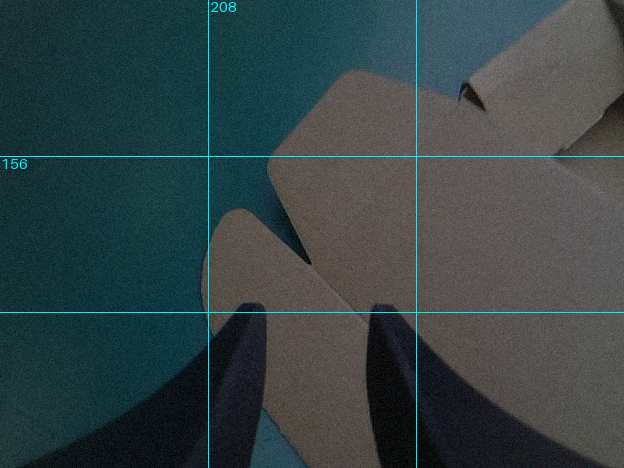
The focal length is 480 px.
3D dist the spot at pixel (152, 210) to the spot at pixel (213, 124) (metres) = 0.113
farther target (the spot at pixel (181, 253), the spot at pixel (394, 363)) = spot at pixel (181, 253)
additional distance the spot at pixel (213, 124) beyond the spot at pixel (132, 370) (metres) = 0.122
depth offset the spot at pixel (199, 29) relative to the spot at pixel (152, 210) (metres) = 0.122
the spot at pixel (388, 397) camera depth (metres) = 0.096
